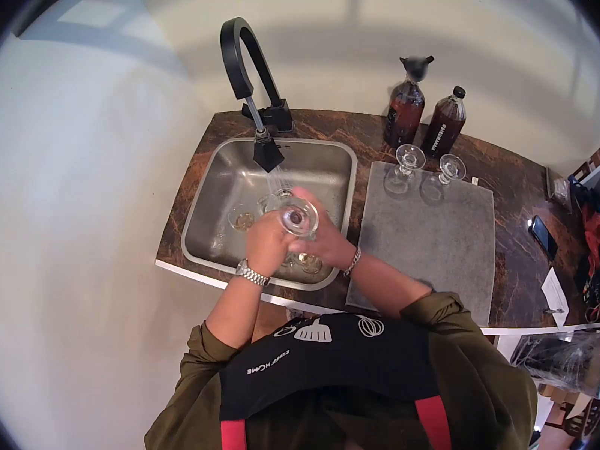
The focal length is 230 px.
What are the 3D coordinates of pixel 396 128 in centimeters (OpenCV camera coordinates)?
(25.8, -26.3, 54.6)

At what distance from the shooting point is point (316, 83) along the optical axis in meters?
0.581

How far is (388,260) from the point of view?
1.673ft

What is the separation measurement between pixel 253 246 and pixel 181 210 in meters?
0.431

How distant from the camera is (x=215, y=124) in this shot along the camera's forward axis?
0.772 metres

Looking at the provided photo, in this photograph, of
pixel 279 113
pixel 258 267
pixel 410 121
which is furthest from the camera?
pixel 279 113

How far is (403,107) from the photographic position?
469 mm

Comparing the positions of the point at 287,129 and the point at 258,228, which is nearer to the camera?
the point at 258,228

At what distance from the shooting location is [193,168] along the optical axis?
71.7 centimetres

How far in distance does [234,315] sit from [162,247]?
46.5 centimetres

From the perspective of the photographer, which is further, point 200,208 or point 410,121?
point 200,208

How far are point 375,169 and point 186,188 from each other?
1.932 ft

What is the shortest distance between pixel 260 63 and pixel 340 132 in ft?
1.061

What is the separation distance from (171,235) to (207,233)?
127 millimetres

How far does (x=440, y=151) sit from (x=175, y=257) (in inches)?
32.77

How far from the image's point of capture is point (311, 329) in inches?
11.29

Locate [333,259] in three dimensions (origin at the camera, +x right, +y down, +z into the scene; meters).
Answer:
(0.053, 0.054, 0.360)

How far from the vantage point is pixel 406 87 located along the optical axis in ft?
1.386

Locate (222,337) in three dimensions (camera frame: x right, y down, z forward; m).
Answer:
(-0.125, 0.179, 0.324)

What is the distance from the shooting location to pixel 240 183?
33.06 inches

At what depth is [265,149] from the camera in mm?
445

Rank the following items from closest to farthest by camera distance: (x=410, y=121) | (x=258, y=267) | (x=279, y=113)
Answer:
1. (x=258, y=267)
2. (x=410, y=121)
3. (x=279, y=113)
